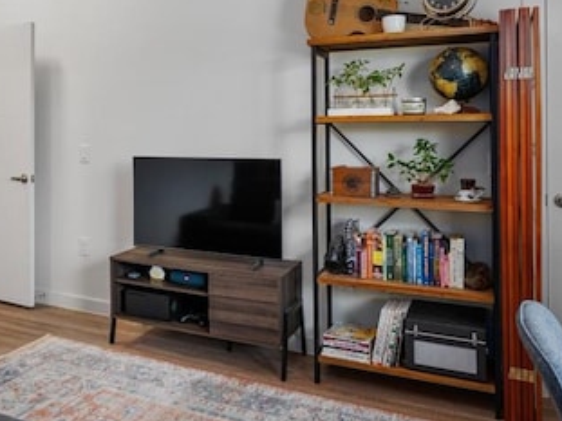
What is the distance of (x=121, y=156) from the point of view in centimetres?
369

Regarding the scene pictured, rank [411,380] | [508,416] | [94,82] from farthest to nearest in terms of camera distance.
[94,82], [411,380], [508,416]

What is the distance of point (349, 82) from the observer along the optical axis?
3.00 m

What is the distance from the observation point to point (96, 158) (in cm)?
376

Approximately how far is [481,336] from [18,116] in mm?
3145

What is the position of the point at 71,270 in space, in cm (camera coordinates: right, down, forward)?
(-152, 43, 393)

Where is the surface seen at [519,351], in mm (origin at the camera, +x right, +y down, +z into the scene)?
(980, 573, 2581)

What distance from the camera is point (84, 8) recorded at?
3657 millimetres

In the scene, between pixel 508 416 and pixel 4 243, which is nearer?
pixel 508 416

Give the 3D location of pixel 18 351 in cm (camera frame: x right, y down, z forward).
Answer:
(-153, 81, 317)

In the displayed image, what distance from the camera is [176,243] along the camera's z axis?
338 cm

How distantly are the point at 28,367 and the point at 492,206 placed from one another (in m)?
2.48

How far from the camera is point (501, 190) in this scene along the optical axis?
256 centimetres

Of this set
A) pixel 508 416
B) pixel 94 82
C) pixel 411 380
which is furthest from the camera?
pixel 94 82

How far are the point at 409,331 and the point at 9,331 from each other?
244 centimetres

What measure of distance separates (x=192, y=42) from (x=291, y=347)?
196 cm

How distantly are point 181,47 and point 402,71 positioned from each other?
4.55 ft

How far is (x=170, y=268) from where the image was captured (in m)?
3.16

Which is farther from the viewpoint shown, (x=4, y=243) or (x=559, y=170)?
(x=4, y=243)

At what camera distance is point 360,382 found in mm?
3050

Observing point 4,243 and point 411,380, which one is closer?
point 411,380

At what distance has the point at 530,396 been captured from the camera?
2571mm

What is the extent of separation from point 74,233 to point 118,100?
103 centimetres
